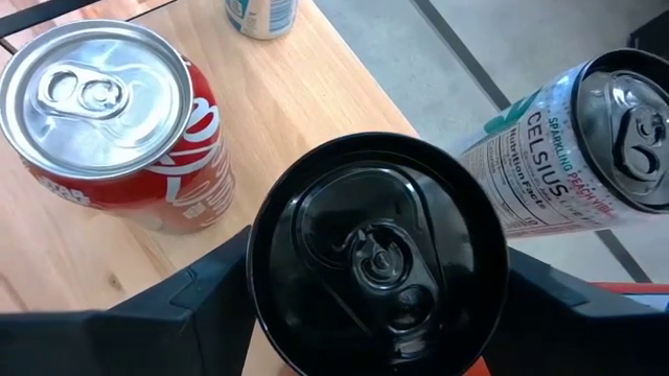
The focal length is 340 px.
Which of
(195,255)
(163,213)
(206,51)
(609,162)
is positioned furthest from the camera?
(206,51)

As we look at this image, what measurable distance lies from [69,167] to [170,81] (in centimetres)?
4.0

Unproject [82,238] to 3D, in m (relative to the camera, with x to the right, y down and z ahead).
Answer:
(-0.246, 0.053, 0.331)

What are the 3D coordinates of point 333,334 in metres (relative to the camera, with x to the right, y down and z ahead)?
(0.000, 0.031, 0.069)

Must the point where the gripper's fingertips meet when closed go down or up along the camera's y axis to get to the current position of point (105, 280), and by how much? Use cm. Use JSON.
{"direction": "down", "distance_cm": 7.4}

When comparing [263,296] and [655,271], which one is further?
[655,271]

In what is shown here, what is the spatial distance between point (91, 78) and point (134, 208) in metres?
0.044

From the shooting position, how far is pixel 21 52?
103 mm

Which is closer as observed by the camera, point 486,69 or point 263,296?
point 263,296

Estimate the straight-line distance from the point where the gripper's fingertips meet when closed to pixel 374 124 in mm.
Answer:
166

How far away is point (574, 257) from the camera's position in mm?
1421

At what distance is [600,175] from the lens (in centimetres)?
9.5

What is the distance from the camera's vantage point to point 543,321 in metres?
0.064

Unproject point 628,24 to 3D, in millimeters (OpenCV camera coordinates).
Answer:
(1622, -875, 1838)

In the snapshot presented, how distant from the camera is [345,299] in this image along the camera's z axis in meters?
0.069

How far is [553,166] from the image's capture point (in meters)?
0.104

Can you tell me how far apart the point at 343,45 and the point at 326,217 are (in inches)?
9.23

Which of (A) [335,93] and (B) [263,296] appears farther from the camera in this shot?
(A) [335,93]

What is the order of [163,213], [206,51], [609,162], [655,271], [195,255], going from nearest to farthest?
[609,162] → [163,213] → [195,255] → [206,51] → [655,271]

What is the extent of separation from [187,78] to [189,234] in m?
0.129

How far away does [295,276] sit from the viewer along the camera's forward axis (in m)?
0.071

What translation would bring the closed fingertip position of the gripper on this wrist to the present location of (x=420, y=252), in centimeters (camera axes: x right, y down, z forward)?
(0.8, -0.4, -3.9)

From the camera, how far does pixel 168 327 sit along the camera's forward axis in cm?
5.2

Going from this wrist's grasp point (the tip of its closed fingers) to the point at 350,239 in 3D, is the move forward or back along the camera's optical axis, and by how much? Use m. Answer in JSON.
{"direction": "back", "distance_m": 0.040}

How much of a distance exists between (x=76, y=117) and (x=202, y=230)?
12.1 centimetres

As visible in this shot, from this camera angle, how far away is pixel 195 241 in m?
0.214

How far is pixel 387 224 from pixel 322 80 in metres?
0.211
